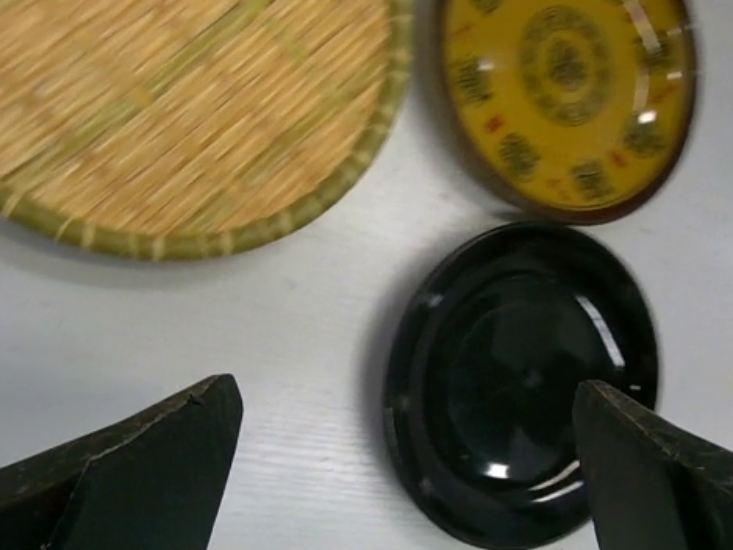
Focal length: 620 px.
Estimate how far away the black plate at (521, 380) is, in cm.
28.0
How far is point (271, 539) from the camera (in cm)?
25.0
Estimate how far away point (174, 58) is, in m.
0.213
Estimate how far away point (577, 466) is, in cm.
30.1
